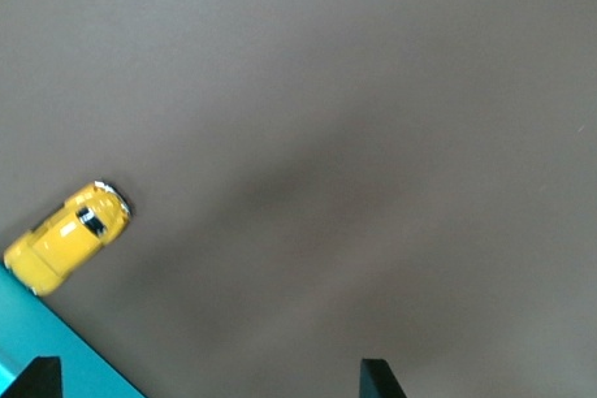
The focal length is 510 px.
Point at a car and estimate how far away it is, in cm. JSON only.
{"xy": [66, 236], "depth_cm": 38.5}
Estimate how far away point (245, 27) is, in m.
0.382
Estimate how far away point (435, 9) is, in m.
0.387
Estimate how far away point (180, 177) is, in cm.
41.0
